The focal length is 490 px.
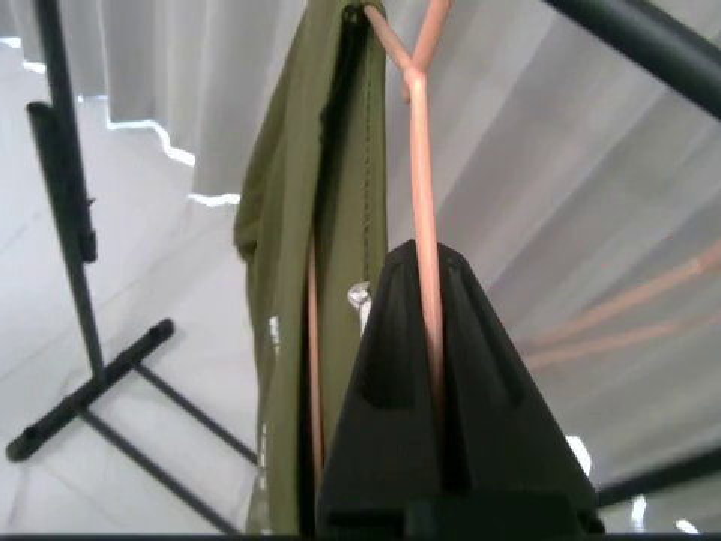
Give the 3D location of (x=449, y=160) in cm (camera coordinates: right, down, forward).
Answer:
(19.7, -24.3, 105.9)

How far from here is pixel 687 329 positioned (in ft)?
3.257

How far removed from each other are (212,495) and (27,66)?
1462mm

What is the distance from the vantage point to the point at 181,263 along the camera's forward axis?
1354mm

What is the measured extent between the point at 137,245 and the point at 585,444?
137.4 cm

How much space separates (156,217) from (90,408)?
57.1cm

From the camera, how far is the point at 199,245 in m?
1.408

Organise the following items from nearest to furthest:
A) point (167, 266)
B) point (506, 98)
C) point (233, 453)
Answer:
point (506, 98)
point (233, 453)
point (167, 266)

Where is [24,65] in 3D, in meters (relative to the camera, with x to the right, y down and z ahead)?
(-1.075, -0.658, 1.578)

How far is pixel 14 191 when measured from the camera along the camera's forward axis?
1.319 meters

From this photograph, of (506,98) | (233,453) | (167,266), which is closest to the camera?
(506,98)

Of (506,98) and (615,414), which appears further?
(615,414)

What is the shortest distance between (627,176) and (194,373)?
1.034 metres

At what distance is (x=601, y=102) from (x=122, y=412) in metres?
1.148

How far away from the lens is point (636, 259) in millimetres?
939

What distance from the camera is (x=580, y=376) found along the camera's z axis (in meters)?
1.220

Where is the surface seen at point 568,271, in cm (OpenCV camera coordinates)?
(45.8, 0.1, 104.7)

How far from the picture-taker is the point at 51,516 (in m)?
0.939

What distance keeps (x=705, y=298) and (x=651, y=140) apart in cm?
35.8

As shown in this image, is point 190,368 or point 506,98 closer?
point 506,98

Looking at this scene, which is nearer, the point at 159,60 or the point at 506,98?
the point at 506,98

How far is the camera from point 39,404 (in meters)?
1.045

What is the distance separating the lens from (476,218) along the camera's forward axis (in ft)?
3.652
